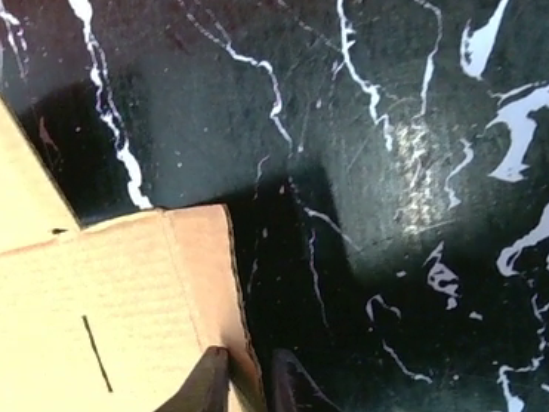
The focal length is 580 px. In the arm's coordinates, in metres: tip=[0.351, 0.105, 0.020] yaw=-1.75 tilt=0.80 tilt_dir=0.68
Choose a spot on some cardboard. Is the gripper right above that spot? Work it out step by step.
Cardboard: at (25, 326)
Where the gripper would land: (264, 356)
Offset right in the picture ~ -0.117 m
Offset up in the picture ~ -0.024 m (measured in the arm's xy plane; from this camera angle, the point appears above the landing spot)
Picture right, in the arm's axes = (cos(yaw), sin(yaw)) = (cos(-1.75), sin(-1.75)) = (-0.178, -0.984)
Picture up, in the arm's axes = (-sin(yaw), cos(yaw)) = (0.984, -0.178)
Move = offset right * picture right + offset up * picture up = -0.117 * (-0.178, -0.984) + (-0.024) * (0.984, -0.178) = (-0.003, 0.119) m
Target = tip + move = (0.351, 0.105) + (-0.003, 0.119) = (0.348, 0.224) m
Distance to move = sqrt((-0.003)**2 + 0.119**2) = 0.119 m
Lined up (within 0.02 m)? 0.119 >= 0.02, so no
